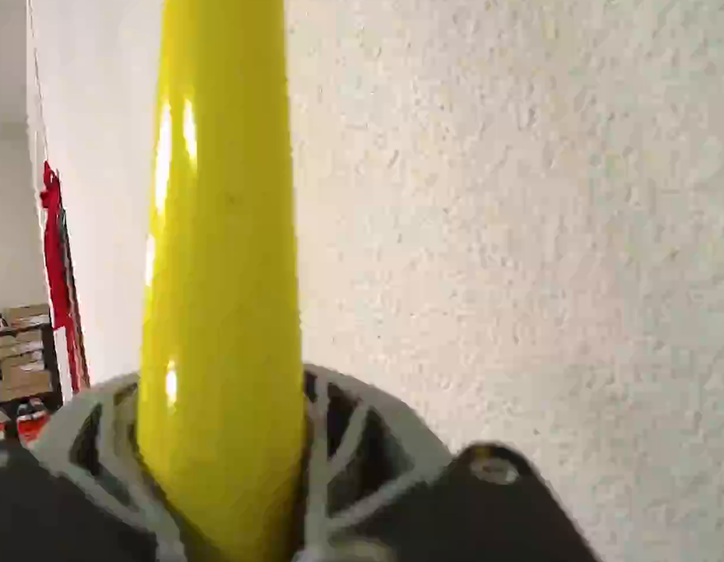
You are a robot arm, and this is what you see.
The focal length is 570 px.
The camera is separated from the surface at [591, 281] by 16.8 centimetres.
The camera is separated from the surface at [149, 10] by 49.7 centimetres.
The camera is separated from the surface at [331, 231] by 27.9 centimetres.
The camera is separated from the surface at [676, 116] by 13.8 centimetres.
